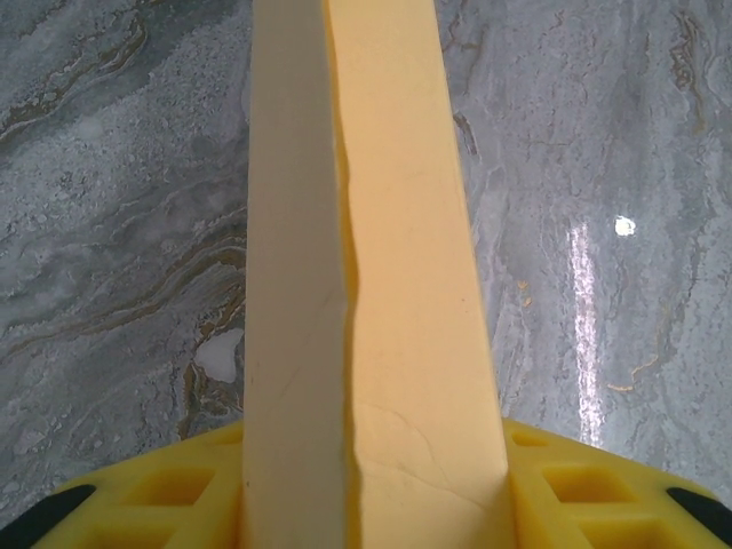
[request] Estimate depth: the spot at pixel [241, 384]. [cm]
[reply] 17.5 centimetres
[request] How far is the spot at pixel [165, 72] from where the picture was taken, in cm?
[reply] 22.0 centimetres
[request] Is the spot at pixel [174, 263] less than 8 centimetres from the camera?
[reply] No
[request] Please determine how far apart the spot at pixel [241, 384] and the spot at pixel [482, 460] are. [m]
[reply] 0.131 metres
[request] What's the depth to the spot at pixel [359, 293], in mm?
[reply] 67 millimetres
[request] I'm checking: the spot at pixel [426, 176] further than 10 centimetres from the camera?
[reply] No
